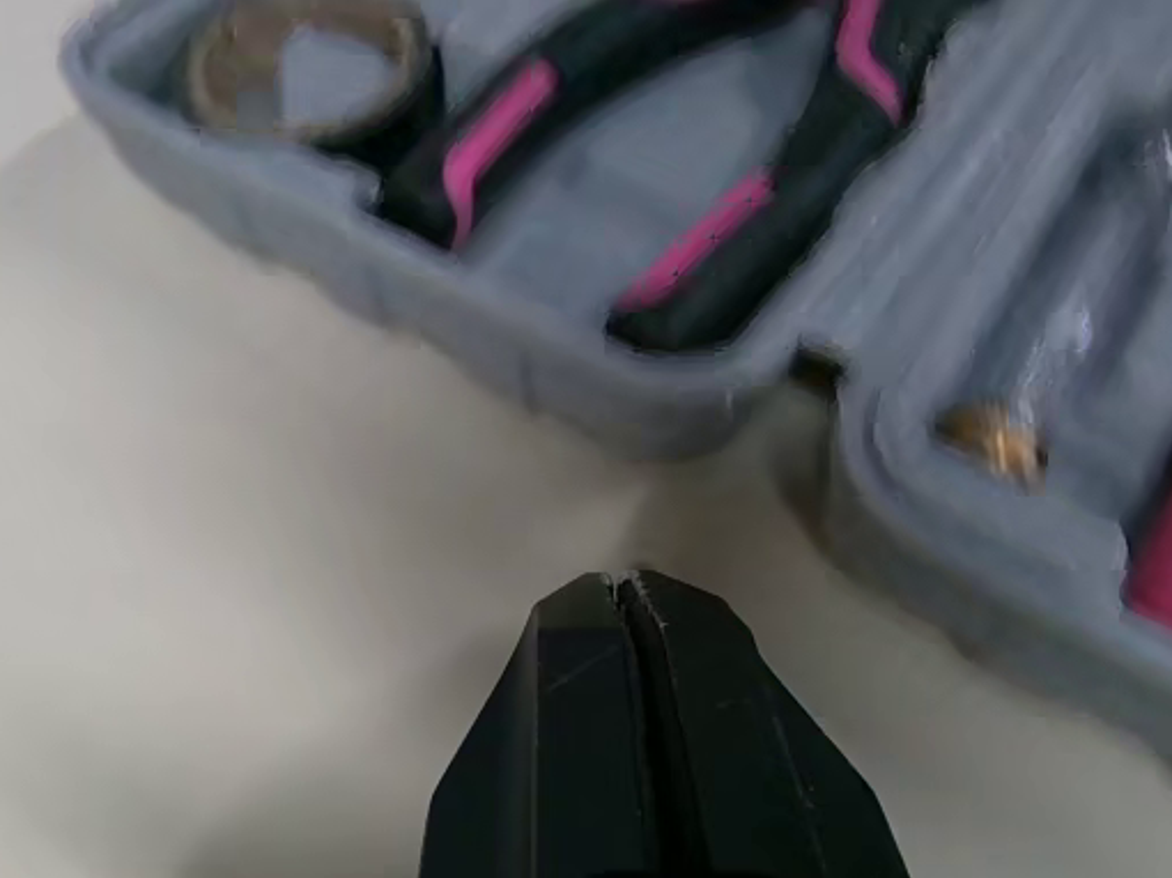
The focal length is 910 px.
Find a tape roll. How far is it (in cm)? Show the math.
Pixel: (233, 60)
Endpoints: (193, 36), (441, 97)
Span in the image = √((441 − 193)² + (97 − 36)²) = 255 px
Real span ≈ 4.3 cm
Distance from the camera = focal length × real span / span in the image = 910 × 4.3 / 255 = 15.3 cm
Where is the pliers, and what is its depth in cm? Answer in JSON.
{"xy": [697, 297], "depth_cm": 11.3}
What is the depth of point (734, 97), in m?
0.140
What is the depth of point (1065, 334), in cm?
11.6
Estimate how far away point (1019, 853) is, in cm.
9.7
